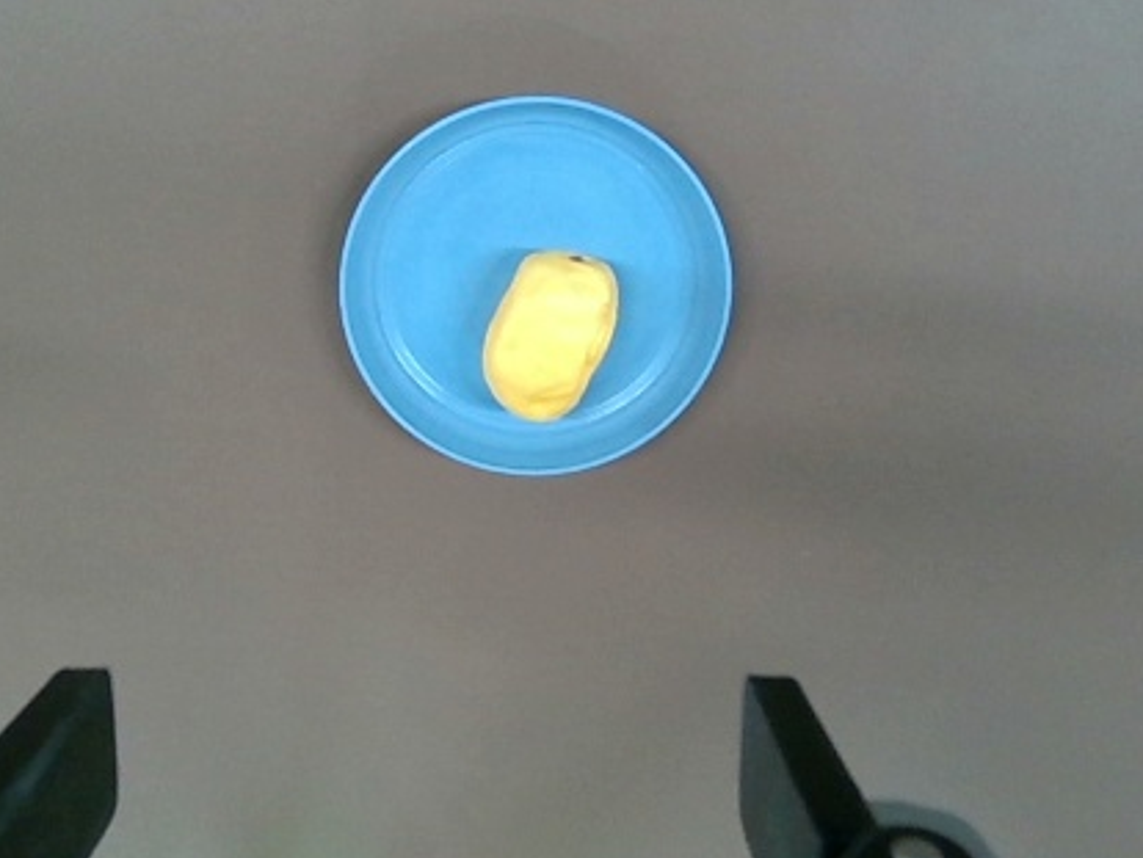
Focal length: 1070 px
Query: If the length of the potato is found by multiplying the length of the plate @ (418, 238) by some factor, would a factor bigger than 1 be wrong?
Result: Yes
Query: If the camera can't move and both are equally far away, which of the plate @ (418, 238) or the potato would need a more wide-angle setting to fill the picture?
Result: The plate
